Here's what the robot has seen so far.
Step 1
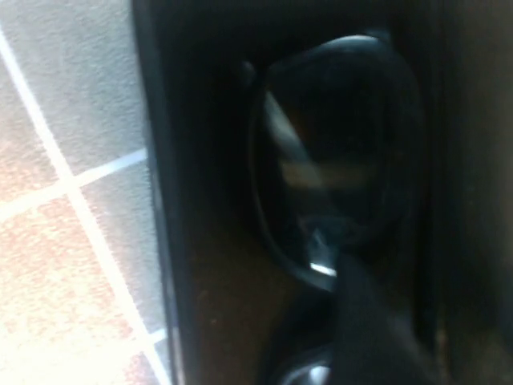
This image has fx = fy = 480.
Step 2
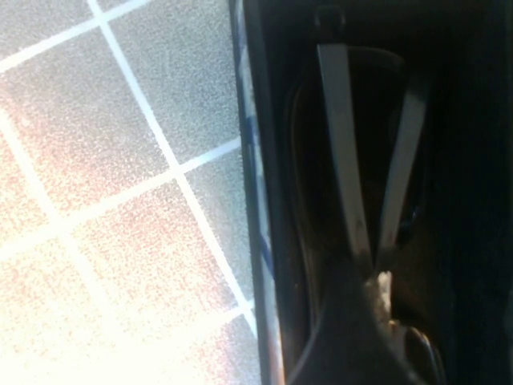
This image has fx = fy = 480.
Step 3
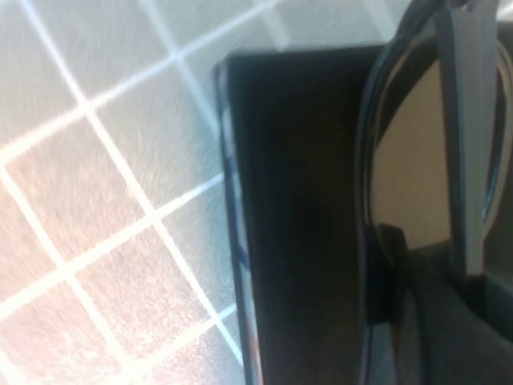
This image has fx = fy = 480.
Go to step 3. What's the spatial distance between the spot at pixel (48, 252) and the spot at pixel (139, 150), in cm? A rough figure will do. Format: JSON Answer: {"answer_cm": 5}
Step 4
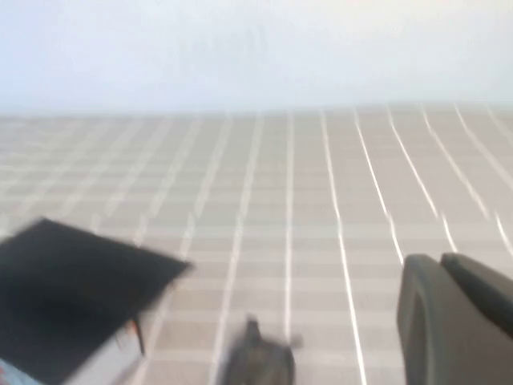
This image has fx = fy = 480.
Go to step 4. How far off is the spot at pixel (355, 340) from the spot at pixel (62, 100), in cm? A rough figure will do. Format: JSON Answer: {"answer_cm": 64}
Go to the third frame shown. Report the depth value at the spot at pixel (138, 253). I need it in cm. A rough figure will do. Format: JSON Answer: {"answer_cm": 19}
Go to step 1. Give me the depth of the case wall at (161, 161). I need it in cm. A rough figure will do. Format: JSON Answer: {"answer_cm": 13}
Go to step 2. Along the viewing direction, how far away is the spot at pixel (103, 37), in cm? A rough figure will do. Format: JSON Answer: {"answer_cm": 14}
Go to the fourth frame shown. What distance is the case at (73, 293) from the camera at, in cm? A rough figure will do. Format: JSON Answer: {"answer_cm": 35}
